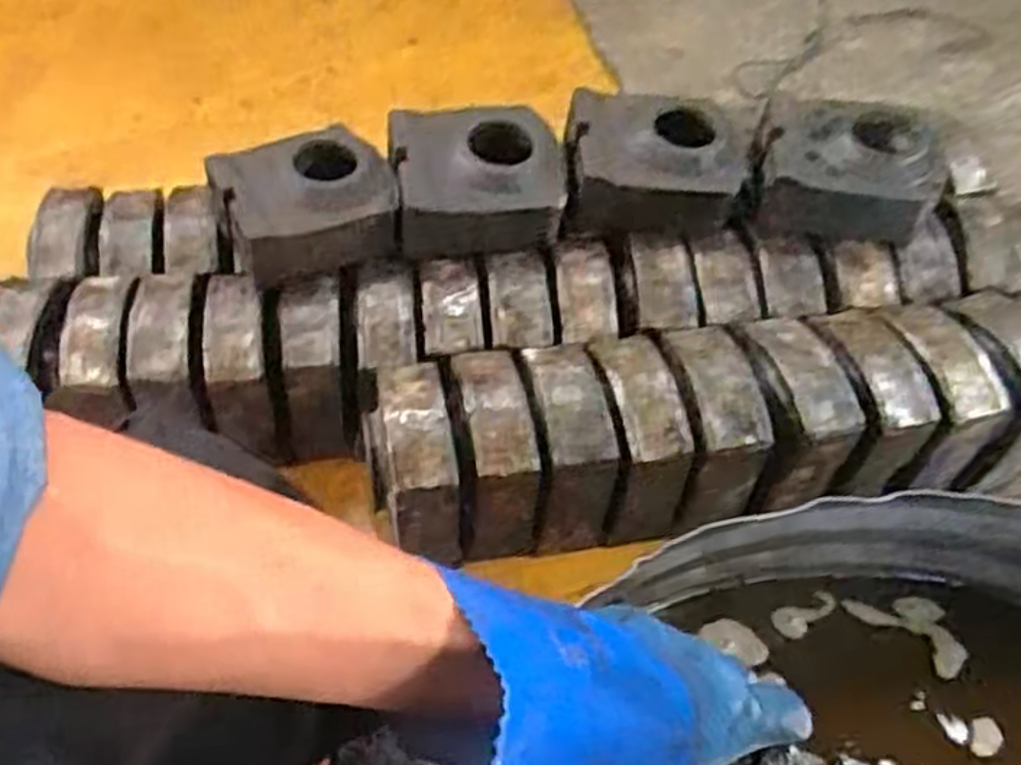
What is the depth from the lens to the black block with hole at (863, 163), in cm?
104.4
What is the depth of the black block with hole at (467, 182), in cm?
105.5
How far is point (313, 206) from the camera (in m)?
0.994
